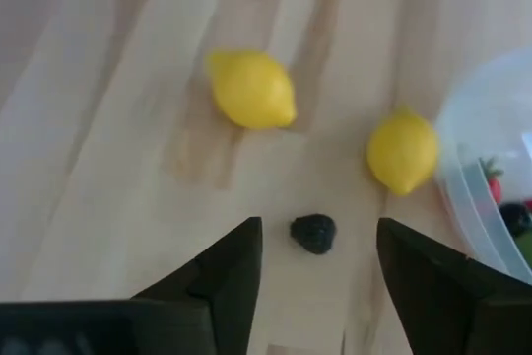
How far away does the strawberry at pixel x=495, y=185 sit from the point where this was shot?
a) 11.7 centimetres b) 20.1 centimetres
b
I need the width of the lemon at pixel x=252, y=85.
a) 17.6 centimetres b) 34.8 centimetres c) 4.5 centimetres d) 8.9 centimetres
c
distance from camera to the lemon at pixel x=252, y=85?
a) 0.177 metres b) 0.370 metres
a
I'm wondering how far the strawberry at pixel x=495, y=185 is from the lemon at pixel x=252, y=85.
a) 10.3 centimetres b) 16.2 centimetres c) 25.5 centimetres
b
